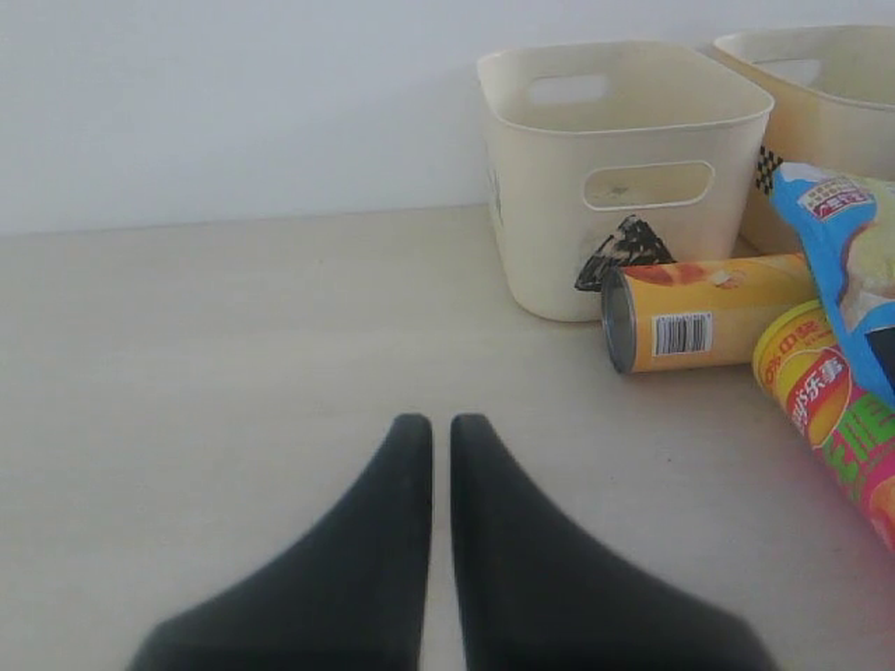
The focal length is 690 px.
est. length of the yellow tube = 11 centimetres
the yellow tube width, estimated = 6 centimetres
